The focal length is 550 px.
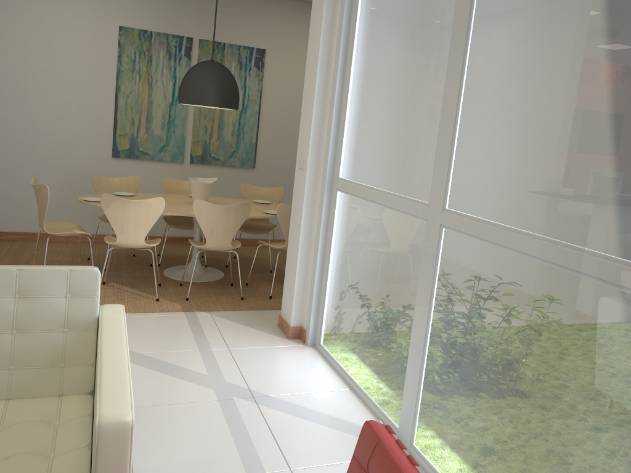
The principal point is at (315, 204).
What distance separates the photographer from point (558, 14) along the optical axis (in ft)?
6.63

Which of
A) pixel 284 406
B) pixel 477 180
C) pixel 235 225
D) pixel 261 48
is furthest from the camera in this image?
pixel 261 48

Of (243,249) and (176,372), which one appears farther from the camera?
(243,249)

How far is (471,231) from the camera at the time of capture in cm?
241

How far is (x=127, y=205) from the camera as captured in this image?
14.7 feet

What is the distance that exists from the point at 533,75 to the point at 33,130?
5.64 metres

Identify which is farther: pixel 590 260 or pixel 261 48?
pixel 261 48

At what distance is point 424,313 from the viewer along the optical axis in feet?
8.92

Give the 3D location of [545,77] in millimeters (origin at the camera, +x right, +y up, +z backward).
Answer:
(870, 480, -2069)

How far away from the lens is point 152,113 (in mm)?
6482

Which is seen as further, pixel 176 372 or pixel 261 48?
pixel 261 48

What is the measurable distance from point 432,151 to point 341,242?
1188 mm

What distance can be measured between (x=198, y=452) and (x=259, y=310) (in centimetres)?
211

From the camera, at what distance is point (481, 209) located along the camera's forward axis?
7.78ft

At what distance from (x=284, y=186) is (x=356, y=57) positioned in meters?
3.72

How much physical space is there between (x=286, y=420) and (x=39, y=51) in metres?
5.04

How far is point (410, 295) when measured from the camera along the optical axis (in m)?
2.87

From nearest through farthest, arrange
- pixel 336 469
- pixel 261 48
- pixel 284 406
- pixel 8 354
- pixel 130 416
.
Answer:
pixel 130 416 < pixel 8 354 < pixel 336 469 < pixel 284 406 < pixel 261 48

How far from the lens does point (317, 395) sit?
3.30 metres

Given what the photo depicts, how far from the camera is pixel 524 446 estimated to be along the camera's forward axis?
2069 mm

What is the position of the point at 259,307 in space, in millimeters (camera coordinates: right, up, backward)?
(-493, -908, -4821)

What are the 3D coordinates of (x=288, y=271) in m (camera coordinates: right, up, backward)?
(-0.21, -0.53, -4.26)

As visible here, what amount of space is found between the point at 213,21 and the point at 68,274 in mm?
5048
